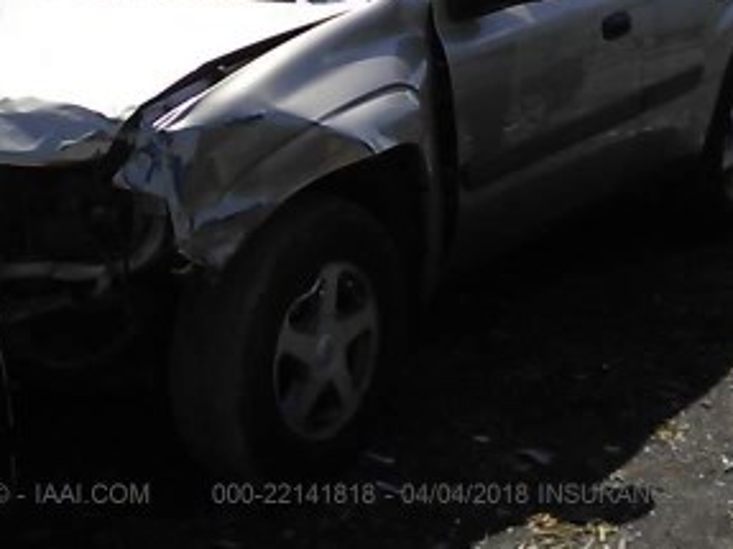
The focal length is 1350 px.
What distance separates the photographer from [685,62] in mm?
5457

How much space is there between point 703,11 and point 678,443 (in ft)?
6.66

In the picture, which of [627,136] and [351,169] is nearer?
[351,169]

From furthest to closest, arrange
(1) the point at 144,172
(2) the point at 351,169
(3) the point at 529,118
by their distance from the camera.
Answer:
1. (3) the point at 529,118
2. (2) the point at 351,169
3. (1) the point at 144,172

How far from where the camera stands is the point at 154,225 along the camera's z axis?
3.10 metres

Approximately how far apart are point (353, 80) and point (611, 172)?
5.79ft

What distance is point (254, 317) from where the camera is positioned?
3.32m

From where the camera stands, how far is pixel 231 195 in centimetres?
323

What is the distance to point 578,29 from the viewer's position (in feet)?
15.3

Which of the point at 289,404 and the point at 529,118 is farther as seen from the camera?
the point at 529,118

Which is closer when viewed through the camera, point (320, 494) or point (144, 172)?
point (144, 172)

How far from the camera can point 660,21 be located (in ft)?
17.1

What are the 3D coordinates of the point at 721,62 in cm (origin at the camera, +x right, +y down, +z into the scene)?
(145, -88, 578)

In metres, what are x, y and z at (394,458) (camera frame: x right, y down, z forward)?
(0.08, 0.54, 4.07)

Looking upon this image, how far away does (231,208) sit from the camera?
10.6ft

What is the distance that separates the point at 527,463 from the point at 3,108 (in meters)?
1.91

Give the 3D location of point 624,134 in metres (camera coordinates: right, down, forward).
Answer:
(0.94, -0.52, 5.12)

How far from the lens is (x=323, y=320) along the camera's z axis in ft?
11.9

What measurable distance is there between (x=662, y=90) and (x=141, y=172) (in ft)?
9.30

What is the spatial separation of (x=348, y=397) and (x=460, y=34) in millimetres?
1148

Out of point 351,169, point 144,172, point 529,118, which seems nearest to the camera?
point 144,172

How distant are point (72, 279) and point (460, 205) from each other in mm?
1472

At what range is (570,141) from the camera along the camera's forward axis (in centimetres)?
475
